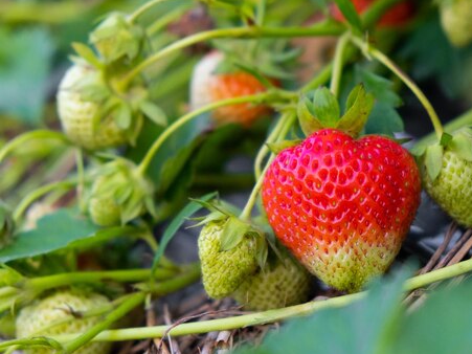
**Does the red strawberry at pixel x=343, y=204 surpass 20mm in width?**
yes

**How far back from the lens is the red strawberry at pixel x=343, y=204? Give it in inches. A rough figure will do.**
11in

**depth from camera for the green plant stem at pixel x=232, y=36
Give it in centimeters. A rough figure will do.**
33cm

